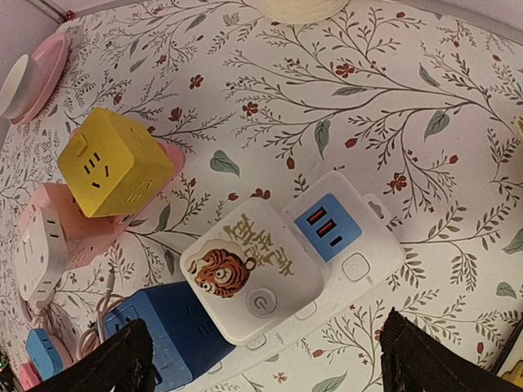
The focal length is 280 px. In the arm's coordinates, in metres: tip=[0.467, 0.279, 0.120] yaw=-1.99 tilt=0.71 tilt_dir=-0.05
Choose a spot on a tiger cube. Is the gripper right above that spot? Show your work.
Tiger cube: pixel (245, 273)
Spot straight below the gripper: (280, 323)
Offset right in the image ≈ -0.016 m
Offset up in the image ≈ 0.022 m
Image right, in the arm's axes = (cos(yaw), sin(yaw)) = (cos(-1.99), sin(-1.99)) = (-0.407, -0.913)
Image up, in the arm's axes = (-sin(yaw), cos(yaw)) = (0.913, -0.407)
Move = offset right * image right + offset up * image up = -0.016 * (-0.407, -0.913) + 0.022 * (0.913, -0.407) = (0.027, 0.006) m
New position = tip + move = (0.467, 0.279) + (0.027, 0.006) = (0.494, 0.285) m
Distance to move = sqrt(0.027^2 + 0.006^2) = 0.028 m
Lined up (within 0.02 m)? 0.028 >= 0.02, so no
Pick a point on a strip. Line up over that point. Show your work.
Strip: pixel (366, 247)
Spot straight below the gripper: (280, 323)
Offset right in the image ≈ 0.040 m
Offset up in the image ≈ 0.032 m
Image right, in the arm's axes = (cos(yaw), sin(yaw)) = (cos(-1.99), sin(-1.99)) = (-0.407, -0.913)
Image up, in the arm's axes = (-sin(yaw), cos(yaw)) = (0.913, -0.407)
Move = offset right * image right + offset up * image up = 0.040 * (-0.407, -0.913) + 0.032 * (0.913, -0.407) = (0.013, -0.050) m
New position = tip + move = (0.467, 0.279) + (0.013, -0.050) = (0.480, 0.229) m
Distance to move = sqrt(0.013^2 + (-0.050)^2) = 0.052 m
Lined up to begin with (within 0.02 m)? 0.052 >= 0.02, so no
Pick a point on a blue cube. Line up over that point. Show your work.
Blue cube: pixel (159, 327)
Spot straight below the gripper: (280, 323)
Offset right in the image ≈ -0.066 m
Offset up in the image ≈ -0.010 m
Image right, in the arm's axes = (cos(yaw), sin(yaw)) = (cos(-1.99), sin(-1.99)) = (-0.407, -0.913)
Image up, in the arm's axes = (-sin(yaw), cos(yaw)) = (0.913, -0.407)
Move = offset right * image right + offset up * image up = -0.066 * (-0.407, -0.913) + (-0.010) * (0.913, -0.407) = (0.018, 0.064) m
New position = tip + move = (0.467, 0.279) + (0.018, 0.064) = (0.485, 0.343) m
Distance to move = sqrt(0.018^2 + 0.064^2) = 0.066 m
Lined up to begin with (within 0.02 m)? 0.066 >= 0.02, so no
